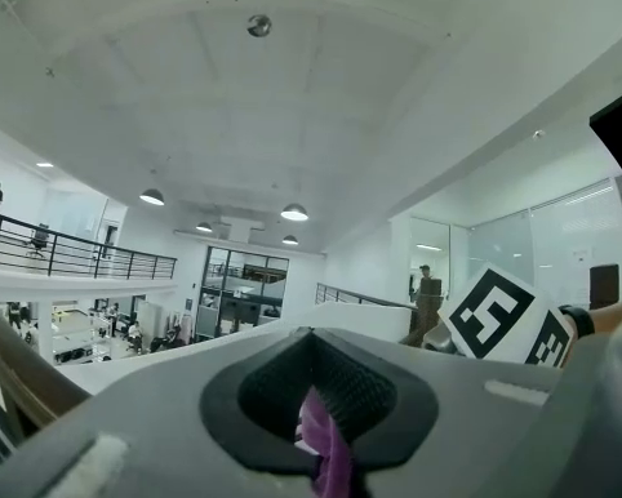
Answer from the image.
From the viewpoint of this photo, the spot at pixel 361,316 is 162.9 centimetres away.
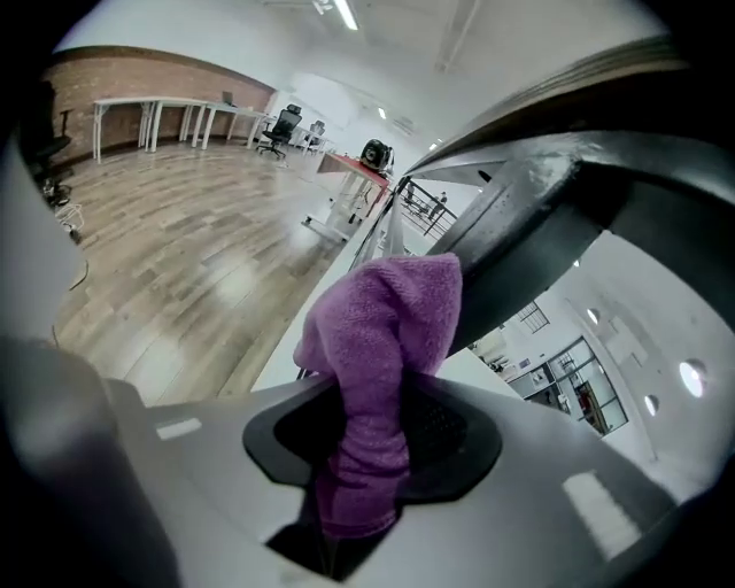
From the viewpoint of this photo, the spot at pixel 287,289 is 106.7 centimetres away.
